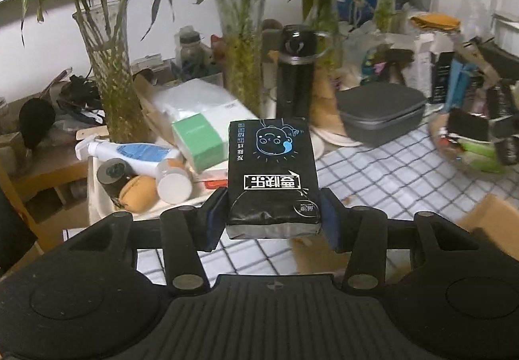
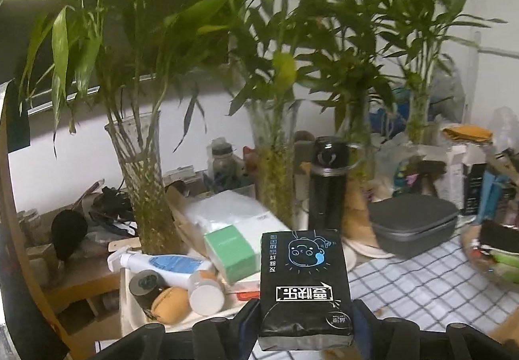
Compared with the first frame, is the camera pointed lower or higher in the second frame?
higher
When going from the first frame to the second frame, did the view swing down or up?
up
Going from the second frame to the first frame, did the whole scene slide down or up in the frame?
up
